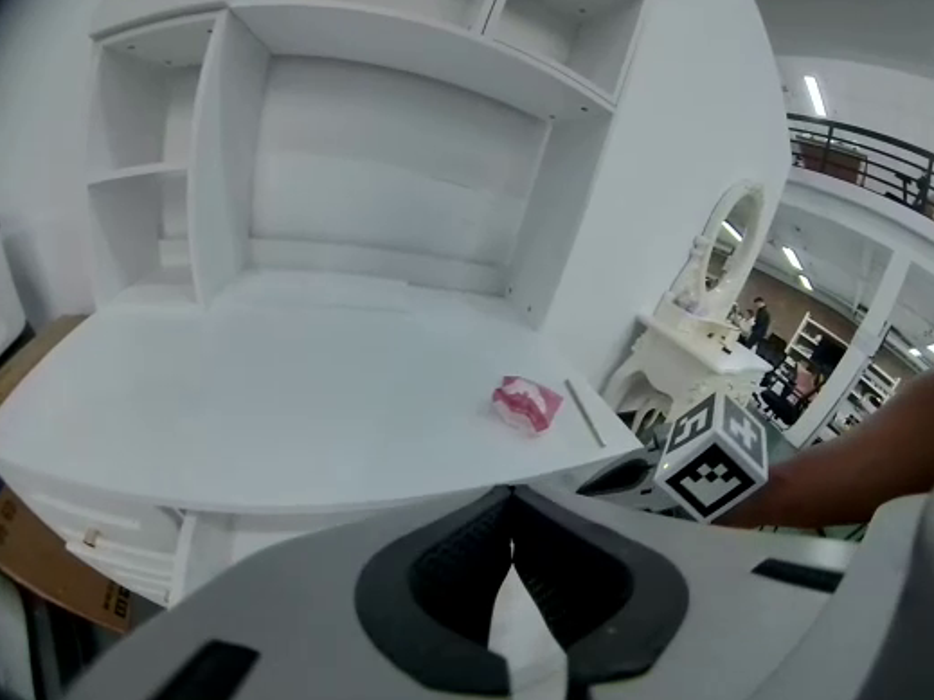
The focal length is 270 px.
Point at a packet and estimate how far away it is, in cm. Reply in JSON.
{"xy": [526, 402], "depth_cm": 35.4}
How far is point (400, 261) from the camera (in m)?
0.651
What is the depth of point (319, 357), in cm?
34.7
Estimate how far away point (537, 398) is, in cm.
36.8
